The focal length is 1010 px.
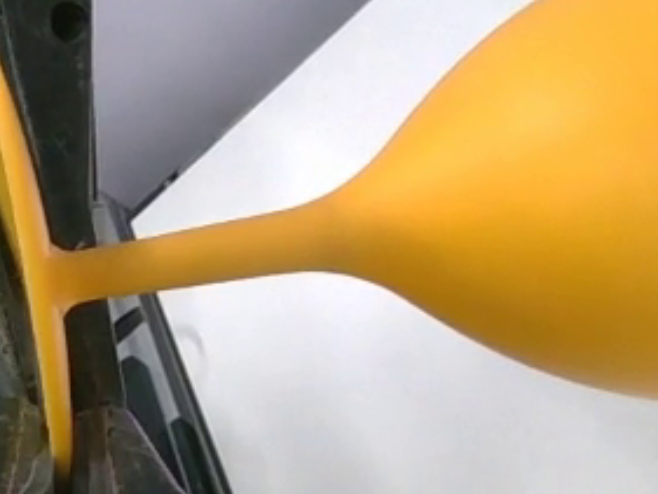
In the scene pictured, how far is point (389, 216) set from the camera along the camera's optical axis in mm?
159

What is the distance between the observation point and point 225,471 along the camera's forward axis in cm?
52.3

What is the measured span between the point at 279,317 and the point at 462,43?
18.4cm

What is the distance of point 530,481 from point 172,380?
0.227m

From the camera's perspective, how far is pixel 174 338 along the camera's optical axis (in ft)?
1.994

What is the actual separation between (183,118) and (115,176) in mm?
67

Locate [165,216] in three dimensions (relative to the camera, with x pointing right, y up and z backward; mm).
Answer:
(-113, 21, -691)

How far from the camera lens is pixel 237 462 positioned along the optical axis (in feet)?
1.708

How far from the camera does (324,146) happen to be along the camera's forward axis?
629 mm

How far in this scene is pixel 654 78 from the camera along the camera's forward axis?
0.153m

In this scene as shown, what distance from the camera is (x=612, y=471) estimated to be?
1.337 feet

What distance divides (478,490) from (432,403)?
0.167 ft

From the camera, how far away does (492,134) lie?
0.156 meters

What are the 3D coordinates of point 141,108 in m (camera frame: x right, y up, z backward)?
(-0.137, 0.101, -0.735)

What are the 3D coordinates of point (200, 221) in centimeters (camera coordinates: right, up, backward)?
(-8.6, 1.7, -66.6)

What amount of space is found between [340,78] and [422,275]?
1.666 feet

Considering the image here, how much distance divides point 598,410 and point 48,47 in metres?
0.305

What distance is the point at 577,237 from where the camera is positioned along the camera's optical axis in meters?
0.153
